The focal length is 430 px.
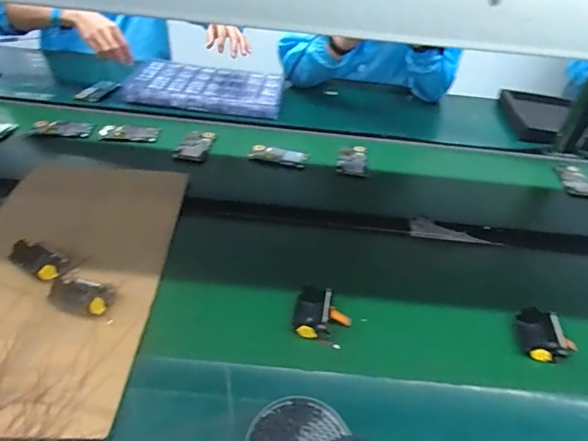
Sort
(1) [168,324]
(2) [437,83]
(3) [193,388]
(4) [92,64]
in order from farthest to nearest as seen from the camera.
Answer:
(4) [92,64], (2) [437,83], (1) [168,324], (3) [193,388]

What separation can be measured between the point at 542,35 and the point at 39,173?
85.5cm

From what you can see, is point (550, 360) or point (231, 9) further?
point (550, 360)

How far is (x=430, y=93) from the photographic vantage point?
3.935ft

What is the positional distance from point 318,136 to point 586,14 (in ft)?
2.50

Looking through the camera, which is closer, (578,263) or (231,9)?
(231,9)

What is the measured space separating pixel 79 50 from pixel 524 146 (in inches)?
51.98

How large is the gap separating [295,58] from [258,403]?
93.1 centimetres

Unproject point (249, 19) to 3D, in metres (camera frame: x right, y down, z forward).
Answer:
(-0.030, -0.135, 0.286)

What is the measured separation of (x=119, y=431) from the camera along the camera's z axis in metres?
0.47

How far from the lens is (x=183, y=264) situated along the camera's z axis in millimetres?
708

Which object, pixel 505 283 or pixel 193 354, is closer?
pixel 193 354

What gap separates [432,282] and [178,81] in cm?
79.4

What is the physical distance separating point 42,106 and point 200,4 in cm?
100.0

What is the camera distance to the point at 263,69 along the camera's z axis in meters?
1.26

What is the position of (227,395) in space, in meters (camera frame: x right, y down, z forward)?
(-0.078, 0.207, 0.504)

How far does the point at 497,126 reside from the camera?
1250mm

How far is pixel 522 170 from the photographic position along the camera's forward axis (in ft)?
3.23

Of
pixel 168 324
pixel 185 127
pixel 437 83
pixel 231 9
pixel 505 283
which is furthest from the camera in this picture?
pixel 437 83

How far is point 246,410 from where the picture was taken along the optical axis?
0.49 metres

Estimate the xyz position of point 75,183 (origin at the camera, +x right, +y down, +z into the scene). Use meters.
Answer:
(-0.412, -0.070, 0.806)

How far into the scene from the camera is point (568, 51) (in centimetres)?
28.7

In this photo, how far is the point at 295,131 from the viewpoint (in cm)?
104.8
